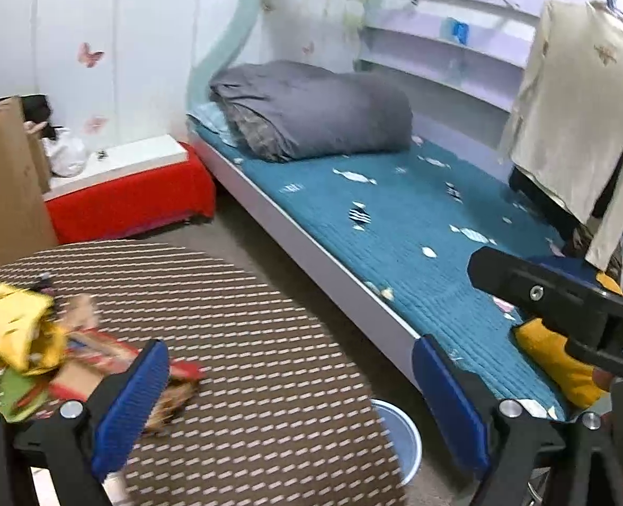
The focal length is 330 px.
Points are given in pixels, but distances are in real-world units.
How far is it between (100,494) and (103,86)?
64.90 inches

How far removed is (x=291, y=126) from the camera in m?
1.17

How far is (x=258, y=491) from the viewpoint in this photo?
0.18 metres

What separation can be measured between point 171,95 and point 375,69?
4.226ft

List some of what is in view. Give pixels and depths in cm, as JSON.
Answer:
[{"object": "teal cover", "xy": [419, 237], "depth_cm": 95.7}, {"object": "red bench", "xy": [128, 200], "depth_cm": 122.6}, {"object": "brown patterned cloth", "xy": [260, 428], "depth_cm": 22.4}, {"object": "grey duvet", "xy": [313, 110], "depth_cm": 121.4}]

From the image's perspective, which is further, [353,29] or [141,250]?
[353,29]

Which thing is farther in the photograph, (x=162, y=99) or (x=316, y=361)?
(x=162, y=99)

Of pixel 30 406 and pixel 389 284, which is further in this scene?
pixel 389 284

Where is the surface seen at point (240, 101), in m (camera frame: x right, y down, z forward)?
(-0.288, -0.634, 1.240)

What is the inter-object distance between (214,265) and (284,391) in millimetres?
169

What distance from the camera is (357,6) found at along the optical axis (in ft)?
5.36

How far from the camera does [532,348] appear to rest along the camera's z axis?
59.0cm

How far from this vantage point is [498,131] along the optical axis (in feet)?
4.54

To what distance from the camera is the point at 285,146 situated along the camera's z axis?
1181 millimetres

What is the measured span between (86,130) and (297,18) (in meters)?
1.28

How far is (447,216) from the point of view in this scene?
109.1 cm

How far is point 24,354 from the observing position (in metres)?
0.17

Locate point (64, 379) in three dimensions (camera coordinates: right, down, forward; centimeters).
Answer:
(-19.0, 10.0, 18.6)
